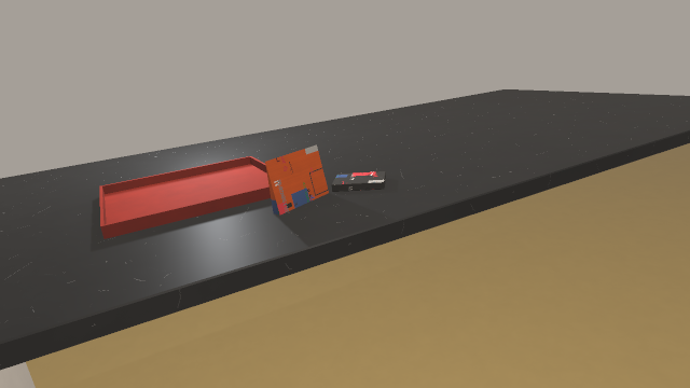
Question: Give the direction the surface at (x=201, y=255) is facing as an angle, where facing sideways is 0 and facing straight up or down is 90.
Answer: Approximately 90°

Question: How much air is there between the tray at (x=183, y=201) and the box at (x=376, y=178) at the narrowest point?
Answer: Approximately 2.5 inches

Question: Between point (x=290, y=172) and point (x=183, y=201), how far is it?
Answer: Approximately 9.1 inches

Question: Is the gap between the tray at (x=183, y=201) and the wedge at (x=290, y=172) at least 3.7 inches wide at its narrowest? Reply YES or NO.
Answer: NO

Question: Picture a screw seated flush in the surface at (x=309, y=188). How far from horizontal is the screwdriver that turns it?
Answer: Approximately 10°

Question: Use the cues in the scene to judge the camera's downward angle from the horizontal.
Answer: Approximately 18°

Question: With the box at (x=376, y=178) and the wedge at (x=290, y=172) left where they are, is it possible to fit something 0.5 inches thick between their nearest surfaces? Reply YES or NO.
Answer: NO

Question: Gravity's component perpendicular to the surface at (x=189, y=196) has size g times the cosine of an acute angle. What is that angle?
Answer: Approximately 0°

